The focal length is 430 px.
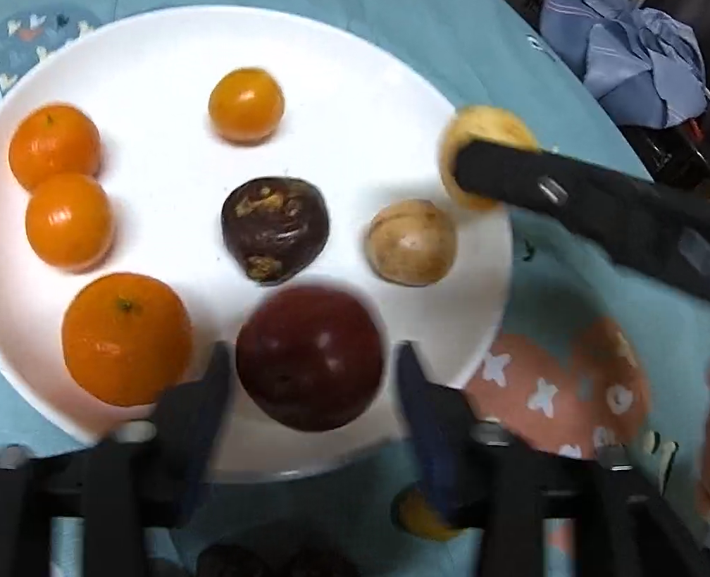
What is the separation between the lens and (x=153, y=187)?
180 mm

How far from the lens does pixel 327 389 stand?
0.108 meters

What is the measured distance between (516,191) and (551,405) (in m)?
0.128

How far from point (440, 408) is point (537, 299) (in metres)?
0.154

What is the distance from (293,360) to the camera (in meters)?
0.109

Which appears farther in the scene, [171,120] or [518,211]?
[518,211]

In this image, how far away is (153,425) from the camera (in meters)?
0.076

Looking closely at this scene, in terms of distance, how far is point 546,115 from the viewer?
11.98 inches

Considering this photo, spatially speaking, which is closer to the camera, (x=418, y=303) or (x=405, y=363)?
(x=405, y=363)

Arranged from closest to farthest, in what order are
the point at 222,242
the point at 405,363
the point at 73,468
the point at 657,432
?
the point at 73,468, the point at 405,363, the point at 222,242, the point at 657,432

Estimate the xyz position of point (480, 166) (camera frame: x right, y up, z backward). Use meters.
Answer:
(0.040, 0.038, -0.130)

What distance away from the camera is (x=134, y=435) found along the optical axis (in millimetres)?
72

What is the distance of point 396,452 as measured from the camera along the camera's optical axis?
0.169 m

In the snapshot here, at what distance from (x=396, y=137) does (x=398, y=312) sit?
10.5 cm

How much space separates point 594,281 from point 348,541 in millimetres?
200

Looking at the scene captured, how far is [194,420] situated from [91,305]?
0.061 metres

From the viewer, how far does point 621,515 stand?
56 millimetres

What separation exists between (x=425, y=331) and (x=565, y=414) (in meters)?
0.093

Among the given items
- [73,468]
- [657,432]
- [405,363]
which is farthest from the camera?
[657,432]

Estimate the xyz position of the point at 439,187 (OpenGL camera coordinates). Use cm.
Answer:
(4.6, 5.3, -22.3)

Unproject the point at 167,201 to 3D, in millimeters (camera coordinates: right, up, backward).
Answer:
(-84, 39, -180)

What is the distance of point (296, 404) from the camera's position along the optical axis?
0.109m

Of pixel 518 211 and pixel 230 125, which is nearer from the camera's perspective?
pixel 230 125
